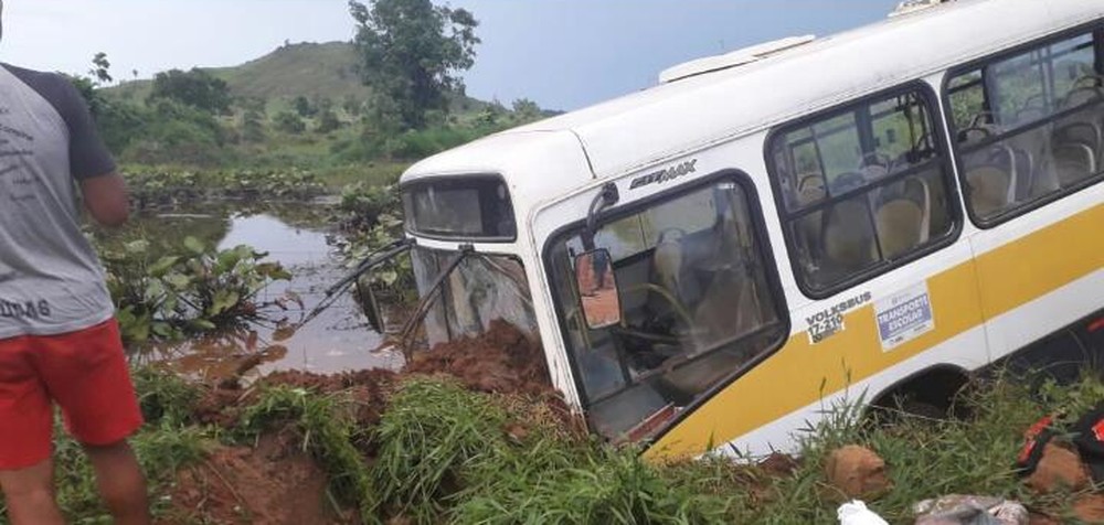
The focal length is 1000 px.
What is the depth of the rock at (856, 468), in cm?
350.8
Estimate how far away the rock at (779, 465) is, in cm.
400.0
